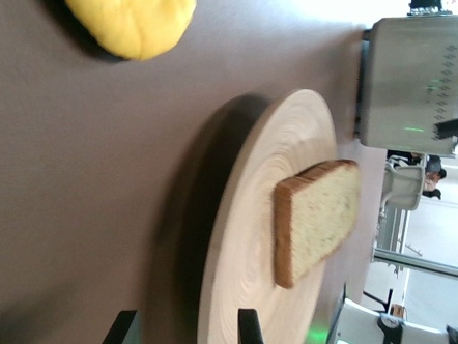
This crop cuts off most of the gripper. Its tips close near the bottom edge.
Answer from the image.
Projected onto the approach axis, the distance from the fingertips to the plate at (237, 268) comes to 155 mm.
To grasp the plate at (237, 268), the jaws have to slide right.
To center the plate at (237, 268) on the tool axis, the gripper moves 29 mm to the right and 22 mm down.
